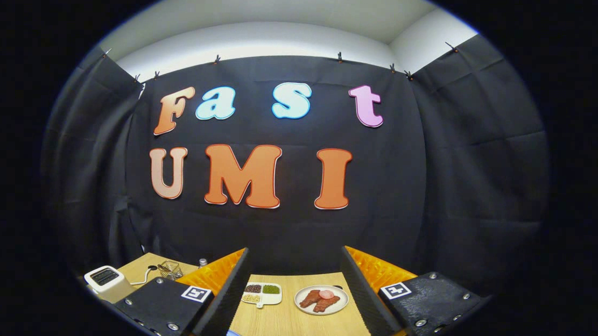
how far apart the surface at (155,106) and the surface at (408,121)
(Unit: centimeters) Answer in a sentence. The real-world distance between the surface at (155,106) and the surface at (408,121) is approximately 167.9 cm.
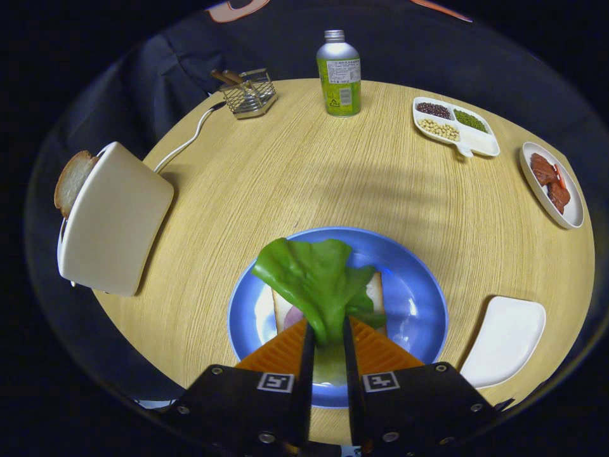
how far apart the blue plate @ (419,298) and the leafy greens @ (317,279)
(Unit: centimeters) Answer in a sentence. The real-world distance between the blue plate @ (419,298) and the leafy greens @ (317,279) is approximately 10.5 cm.
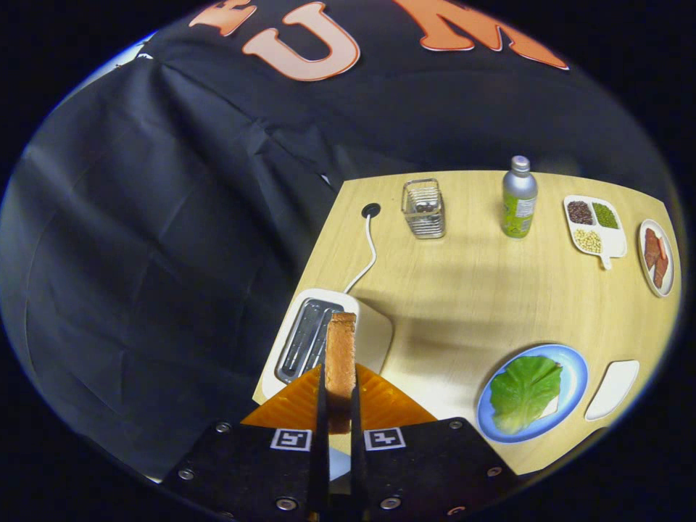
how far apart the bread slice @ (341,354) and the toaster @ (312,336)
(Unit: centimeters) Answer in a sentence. The real-world distance between the bread slice @ (341,354) and the toaster @ (312,336) is approximately 23.7 cm.
